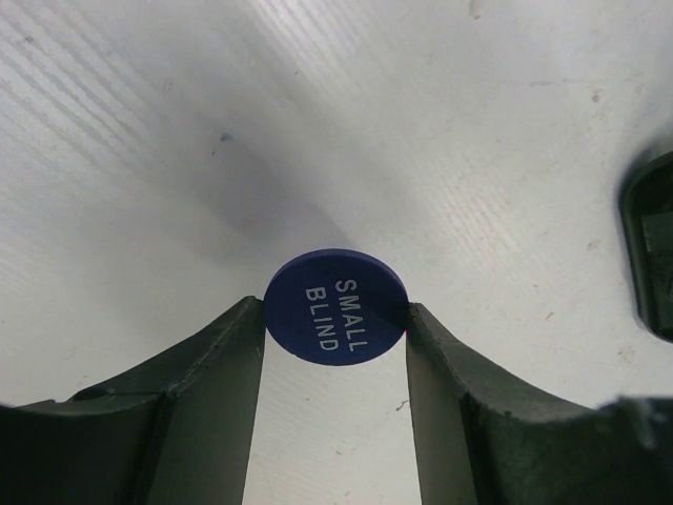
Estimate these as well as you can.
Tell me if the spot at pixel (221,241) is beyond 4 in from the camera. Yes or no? Yes
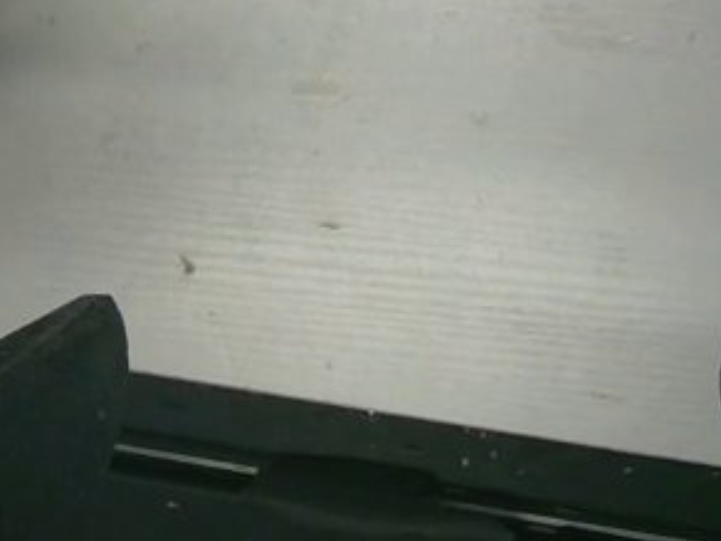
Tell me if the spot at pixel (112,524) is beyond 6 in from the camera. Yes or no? Yes
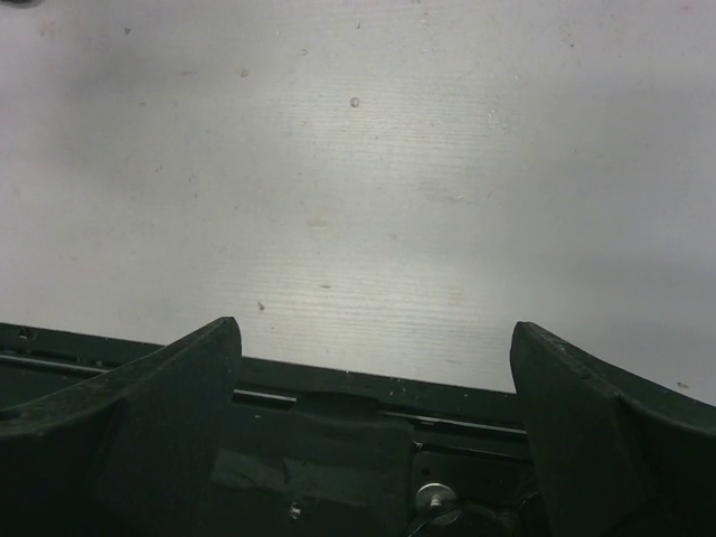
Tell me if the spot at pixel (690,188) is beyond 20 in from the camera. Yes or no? No
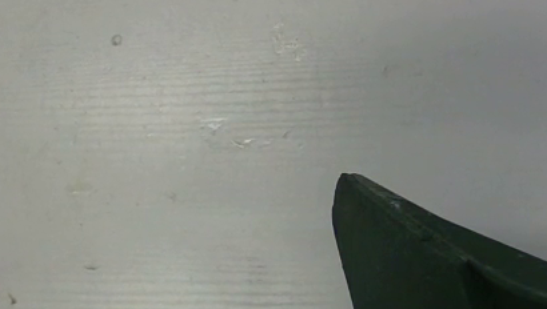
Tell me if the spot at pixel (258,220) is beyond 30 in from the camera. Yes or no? No
